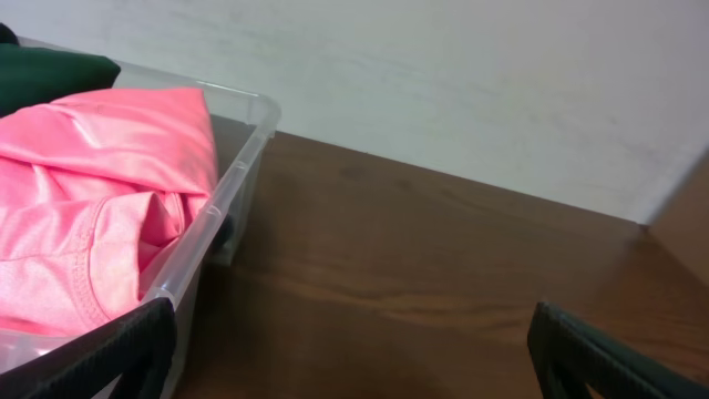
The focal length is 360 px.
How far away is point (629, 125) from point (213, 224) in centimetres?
67.0

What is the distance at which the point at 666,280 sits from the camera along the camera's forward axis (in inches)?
19.73

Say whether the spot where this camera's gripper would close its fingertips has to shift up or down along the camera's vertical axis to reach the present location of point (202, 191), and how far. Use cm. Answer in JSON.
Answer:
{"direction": "up", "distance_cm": 3.8}

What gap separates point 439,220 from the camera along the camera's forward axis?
0.494 m

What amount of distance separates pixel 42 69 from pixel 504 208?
570 millimetres

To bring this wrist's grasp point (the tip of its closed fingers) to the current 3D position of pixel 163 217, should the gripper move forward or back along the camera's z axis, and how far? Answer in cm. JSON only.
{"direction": "forward", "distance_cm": 7.1}

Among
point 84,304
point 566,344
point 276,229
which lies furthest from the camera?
point 276,229

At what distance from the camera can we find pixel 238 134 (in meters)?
0.341

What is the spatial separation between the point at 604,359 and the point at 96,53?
2.290 ft

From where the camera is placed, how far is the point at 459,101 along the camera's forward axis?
0.570 meters

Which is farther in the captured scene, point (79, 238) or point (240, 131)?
point (240, 131)

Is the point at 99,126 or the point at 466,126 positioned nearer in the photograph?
the point at 99,126

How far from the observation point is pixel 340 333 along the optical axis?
0.298 m

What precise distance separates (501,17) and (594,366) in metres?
0.553

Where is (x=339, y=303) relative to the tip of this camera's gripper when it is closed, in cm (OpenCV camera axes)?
(-1.0, 6.1, 23.2)

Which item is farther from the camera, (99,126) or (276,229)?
(276,229)

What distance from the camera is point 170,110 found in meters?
0.241

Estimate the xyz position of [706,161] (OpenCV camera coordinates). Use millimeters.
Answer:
(578, -60, 581)

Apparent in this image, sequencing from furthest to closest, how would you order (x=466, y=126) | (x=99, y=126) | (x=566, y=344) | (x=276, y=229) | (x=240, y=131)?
1. (x=466, y=126)
2. (x=276, y=229)
3. (x=240, y=131)
4. (x=99, y=126)
5. (x=566, y=344)

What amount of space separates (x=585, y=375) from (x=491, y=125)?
0.566 meters

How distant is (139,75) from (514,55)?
19.49 inches

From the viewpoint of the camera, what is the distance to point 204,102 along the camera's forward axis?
0.282 meters

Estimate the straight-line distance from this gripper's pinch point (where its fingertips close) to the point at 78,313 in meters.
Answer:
0.097

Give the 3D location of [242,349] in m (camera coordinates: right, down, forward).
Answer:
(-0.081, 0.112, 0.265)

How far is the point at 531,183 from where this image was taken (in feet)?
2.081

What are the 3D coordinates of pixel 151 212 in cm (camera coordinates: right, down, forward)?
(-8.7, 0.6, 15.6)

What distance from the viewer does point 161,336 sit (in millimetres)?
89
